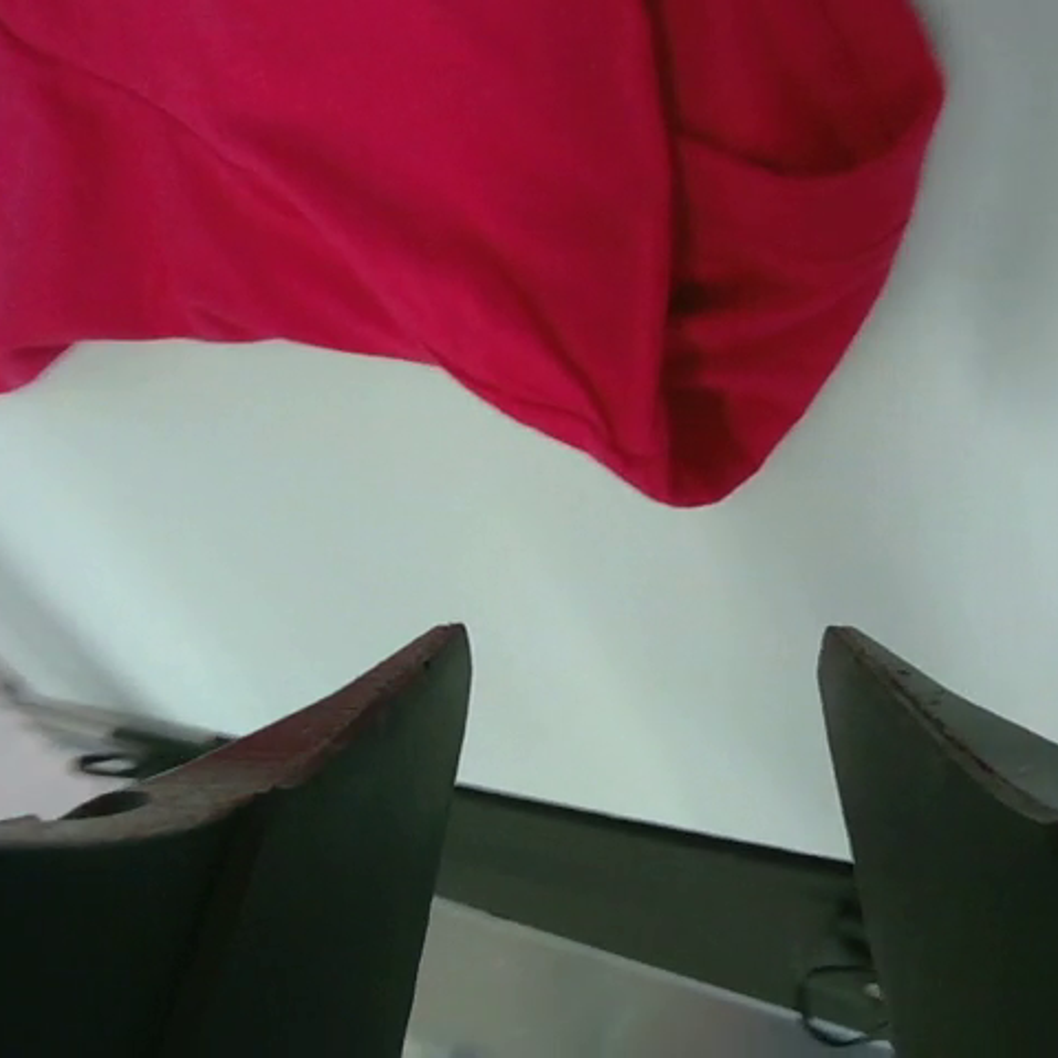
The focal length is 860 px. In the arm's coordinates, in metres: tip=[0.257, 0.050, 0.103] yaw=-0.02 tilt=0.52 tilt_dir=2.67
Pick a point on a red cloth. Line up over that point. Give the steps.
Red cloth: pixel (620, 210)
Spot straight below the gripper: (797, 397)
Gap right in the picture ≈ -0.044 m
Gap up in the picture ≈ 0.041 m
Picture right, in the arm's axes = (cos(yaw), sin(yaw)) = (cos(-0.02), sin(-0.02)) = (1.000, -0.020)
Picture up, in the arm's axes = (-sin(yaw), cos(yaw)) = (0.020, 1.000)
Move = gap right × picture right + gap up × picture up = -0.044 × (1.000, -0.020) + 0.041 × (0.020, 1.000) = (-0.043, 0.042) m
Target = tip + move = (0.257, 0.050) + (-0.043, 0.042) = (0.214, 0.092) m
Distance to move = √((-0.043)² + 0.042²) = 0.060 m
Lined up before the move (within 0.02 m)? 0.060 ≥ 0.02, so no
